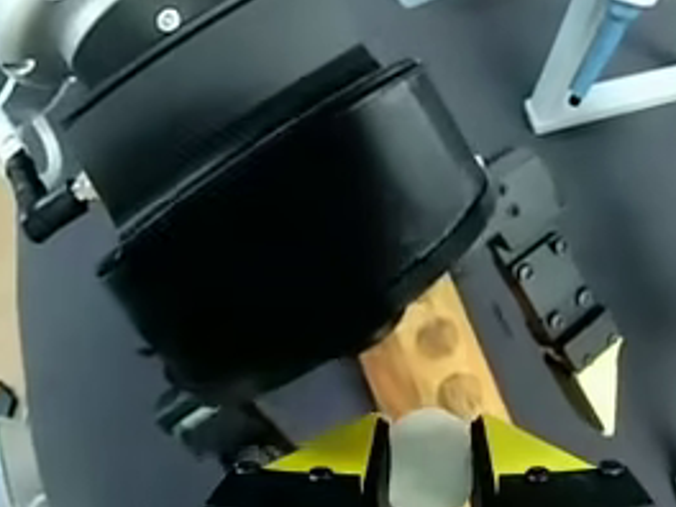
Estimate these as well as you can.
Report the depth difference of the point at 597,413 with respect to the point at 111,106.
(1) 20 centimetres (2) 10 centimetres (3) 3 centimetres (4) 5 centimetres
4
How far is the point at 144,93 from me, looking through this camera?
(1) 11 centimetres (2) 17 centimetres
1
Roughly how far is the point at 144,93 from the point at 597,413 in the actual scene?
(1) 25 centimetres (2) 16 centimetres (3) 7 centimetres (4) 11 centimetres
2
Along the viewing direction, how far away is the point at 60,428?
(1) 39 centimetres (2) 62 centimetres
1
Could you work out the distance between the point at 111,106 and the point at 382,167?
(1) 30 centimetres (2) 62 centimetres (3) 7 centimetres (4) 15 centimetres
3
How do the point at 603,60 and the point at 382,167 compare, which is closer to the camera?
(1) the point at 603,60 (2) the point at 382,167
2
